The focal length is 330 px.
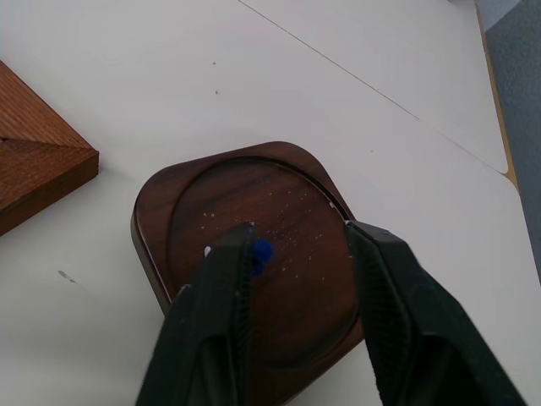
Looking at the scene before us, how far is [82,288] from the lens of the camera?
103 mm

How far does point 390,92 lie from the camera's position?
255 mm

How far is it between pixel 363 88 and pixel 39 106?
0.658 feet

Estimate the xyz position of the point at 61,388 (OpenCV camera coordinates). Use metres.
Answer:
(-0.056, 0.051, 0.089)

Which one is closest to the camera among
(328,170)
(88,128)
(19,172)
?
(19,172)

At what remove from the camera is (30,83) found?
0.123 metres

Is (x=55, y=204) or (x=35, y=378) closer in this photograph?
(x=35, y=378)

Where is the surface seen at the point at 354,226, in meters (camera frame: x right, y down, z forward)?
(0.024, 0.007, 0.089)

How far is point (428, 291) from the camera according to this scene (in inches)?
2.53

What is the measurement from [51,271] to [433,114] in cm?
28.2

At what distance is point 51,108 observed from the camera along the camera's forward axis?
0.382 ft

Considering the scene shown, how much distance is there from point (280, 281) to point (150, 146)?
0.076 m

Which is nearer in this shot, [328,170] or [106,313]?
[106,313]

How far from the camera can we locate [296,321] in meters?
0.117

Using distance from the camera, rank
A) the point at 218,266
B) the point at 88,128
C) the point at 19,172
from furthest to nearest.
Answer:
the point at 88,128 > the point at 19,172 > the point at 218,266

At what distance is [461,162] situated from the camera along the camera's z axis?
0.257m

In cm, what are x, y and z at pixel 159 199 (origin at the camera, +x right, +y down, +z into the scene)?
(-3.7, -0.1, 11.5)

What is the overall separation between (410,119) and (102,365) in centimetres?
24.7

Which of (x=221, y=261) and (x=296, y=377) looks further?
(x=296, y=377)

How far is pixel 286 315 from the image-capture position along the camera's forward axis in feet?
0.381

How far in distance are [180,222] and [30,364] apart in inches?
2.24

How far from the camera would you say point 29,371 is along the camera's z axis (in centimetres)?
8.8
